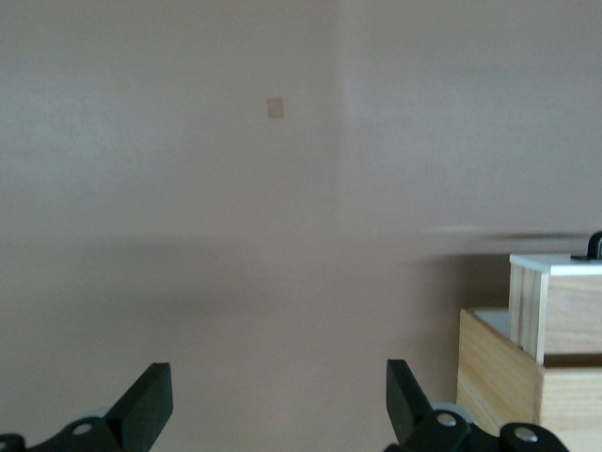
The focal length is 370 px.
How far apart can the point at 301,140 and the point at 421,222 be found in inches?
8.84

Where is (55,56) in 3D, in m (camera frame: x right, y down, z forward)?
(-0.363, -0.254, 0.528)

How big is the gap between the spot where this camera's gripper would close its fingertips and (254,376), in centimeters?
47.5

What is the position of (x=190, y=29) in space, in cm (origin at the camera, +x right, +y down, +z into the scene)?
(-16.5, -29.1, 52.5)

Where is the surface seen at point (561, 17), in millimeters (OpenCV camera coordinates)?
(375, -310, 528)

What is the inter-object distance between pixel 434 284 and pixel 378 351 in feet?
0.463

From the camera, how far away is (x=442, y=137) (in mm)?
550

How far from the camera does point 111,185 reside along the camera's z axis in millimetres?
554

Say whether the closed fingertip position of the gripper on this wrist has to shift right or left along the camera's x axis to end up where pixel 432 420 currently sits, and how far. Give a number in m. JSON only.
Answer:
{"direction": "right", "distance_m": 0.048}

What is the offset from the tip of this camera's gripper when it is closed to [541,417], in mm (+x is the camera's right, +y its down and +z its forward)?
(267, 140, 226)

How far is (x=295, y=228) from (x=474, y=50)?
374mm

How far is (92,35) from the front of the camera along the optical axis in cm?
52.4

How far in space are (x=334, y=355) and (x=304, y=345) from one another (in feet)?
0.172

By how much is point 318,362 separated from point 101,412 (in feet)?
1.242

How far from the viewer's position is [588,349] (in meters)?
0.465

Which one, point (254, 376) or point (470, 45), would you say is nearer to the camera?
point (470, 45)

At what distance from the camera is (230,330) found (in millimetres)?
587

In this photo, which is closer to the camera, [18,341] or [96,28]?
[96,28]

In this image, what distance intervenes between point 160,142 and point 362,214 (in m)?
0.325

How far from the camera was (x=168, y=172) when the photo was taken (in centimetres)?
55.2

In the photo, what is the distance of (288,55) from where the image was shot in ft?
1.744

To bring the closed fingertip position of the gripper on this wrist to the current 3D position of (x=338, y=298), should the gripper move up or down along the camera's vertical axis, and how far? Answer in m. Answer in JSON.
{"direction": "down", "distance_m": 0.046}

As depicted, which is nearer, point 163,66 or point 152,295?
point 163,66

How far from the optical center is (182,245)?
0.568 metres

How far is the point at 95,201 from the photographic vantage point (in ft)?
1.827
